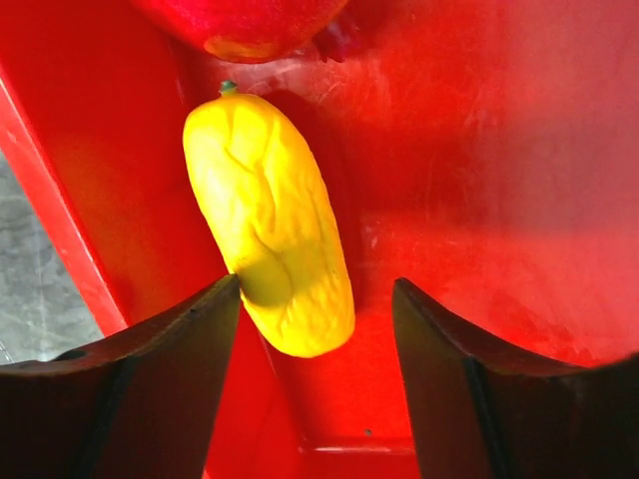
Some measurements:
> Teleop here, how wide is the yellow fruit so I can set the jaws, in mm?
45 mm
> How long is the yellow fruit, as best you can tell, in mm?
111 mm
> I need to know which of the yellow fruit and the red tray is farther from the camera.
the red tray
